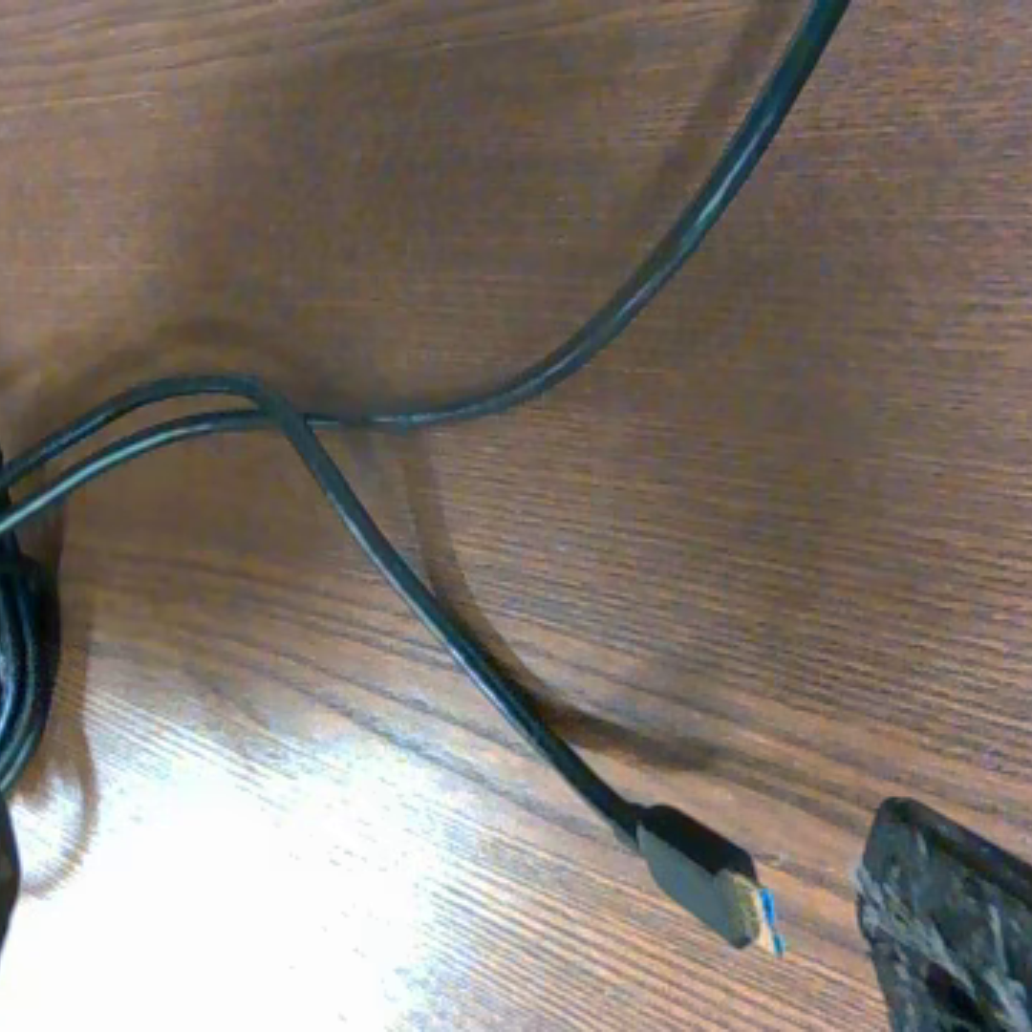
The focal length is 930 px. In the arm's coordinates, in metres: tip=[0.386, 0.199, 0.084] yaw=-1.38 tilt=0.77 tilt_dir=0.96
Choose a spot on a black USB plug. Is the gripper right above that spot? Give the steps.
Black USB plug: pixel (703, 872)
Going straight down, the gripper lands at: (727, 743)
Offset right in the image ≈ 0.003 m
Offset up in the image ≈ -0.018 m
Image right, in the arm's axes = (cos(yaw), sin(yaw)) = (cos(-1.38), sin(-1.38)) = (0.190, -0.982)
Image up, in the arm's axes = (-sin(yaw), cos(yaw)) = (0.982, 0.190)
Move = offset right · image right + offset up · image up = 0.003 · (0.190, -0.982) + (-0.018) · (0.982, 0.190) = (-0.017, -0.006) m
New position = tip + move = (0.386, 0.199) + (-0.017, -0.006) = (0.369, 0.193) m
Distance to move = √((-0.017)² + (-0.006)²) = 0.018 m
Lined up (within 0.02 m)? 0.018 < 0.02, so yes
